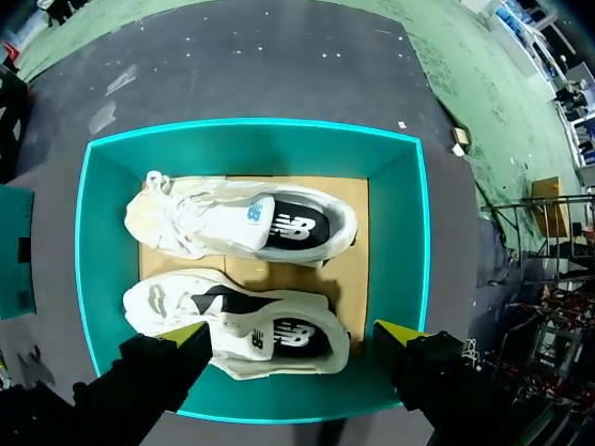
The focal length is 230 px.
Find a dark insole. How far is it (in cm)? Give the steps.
Pixel: (300, 227)
Opposite edges: (296, 249), (304, 205)
Apparent span = √((304 - 296)² + (249 - 205)²) = 45 px
Physical span ≈ 4.6 cm
Depth = focal length × physical span / apparent span = 230 × 4.6 / 45 = 23.5 cm
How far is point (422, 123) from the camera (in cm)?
116.7
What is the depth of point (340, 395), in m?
0.222
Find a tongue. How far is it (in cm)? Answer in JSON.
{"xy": [242, 225], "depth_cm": 22.5}
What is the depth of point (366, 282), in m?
0.324
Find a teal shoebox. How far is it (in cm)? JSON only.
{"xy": [216, 147], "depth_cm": 21.7}
